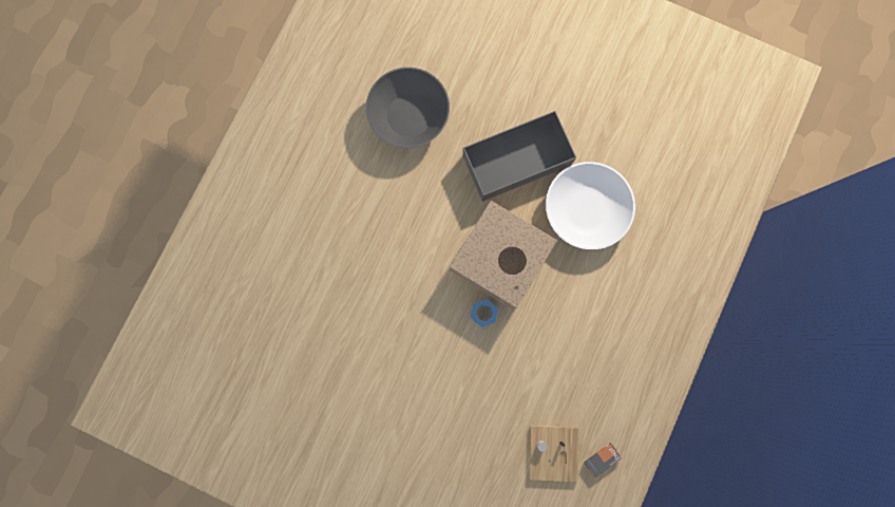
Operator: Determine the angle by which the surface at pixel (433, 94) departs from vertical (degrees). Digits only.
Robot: 39
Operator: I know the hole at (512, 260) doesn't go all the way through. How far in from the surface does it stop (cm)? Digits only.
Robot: 3.7
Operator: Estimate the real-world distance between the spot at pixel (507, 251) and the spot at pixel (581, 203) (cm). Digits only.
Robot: 14.5
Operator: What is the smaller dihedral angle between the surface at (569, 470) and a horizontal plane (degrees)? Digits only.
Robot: 1
